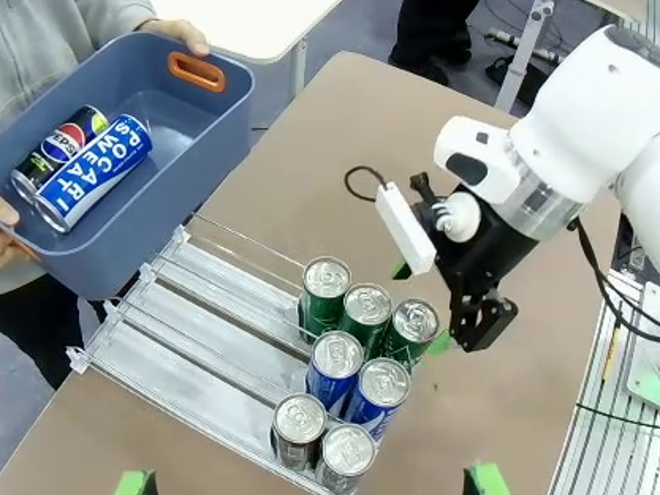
Which one is more distant from the lens: the surface at [581, 372] or the surface at [174, 11]?
The surface at [174, 11]

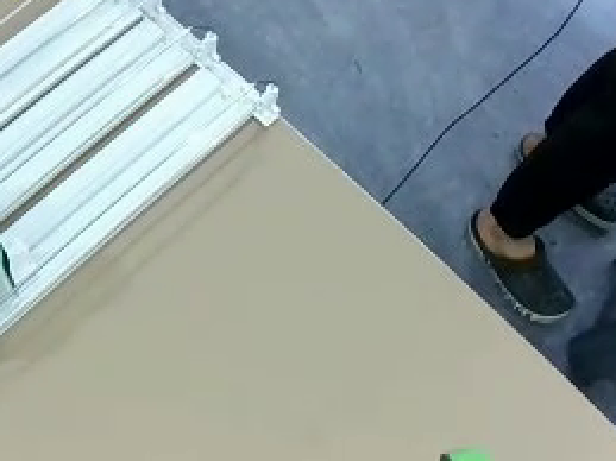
Which one is more distant from the lens: the surface at [324, 184] or the surface at [89, 417]?
The surface at [324, 184]

